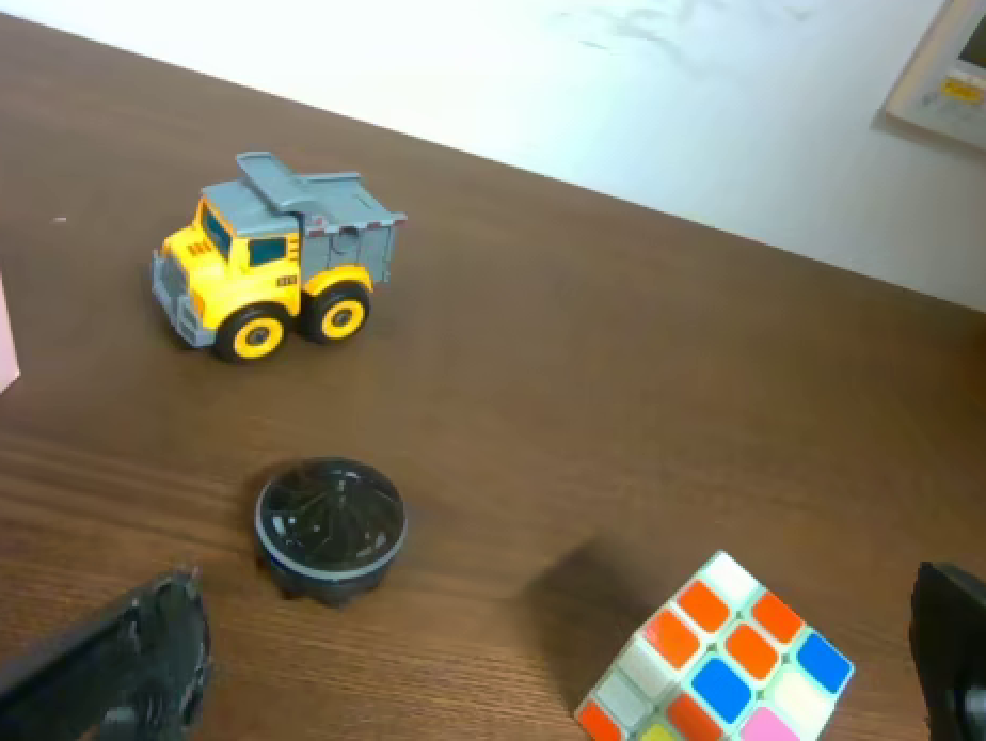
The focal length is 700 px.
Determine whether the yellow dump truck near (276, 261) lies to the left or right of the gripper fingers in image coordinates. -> Left
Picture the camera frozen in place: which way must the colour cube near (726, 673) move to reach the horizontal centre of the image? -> Left
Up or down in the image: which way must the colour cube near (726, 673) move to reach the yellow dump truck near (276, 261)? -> Up
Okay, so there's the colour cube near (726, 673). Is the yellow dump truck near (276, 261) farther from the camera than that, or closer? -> Farther
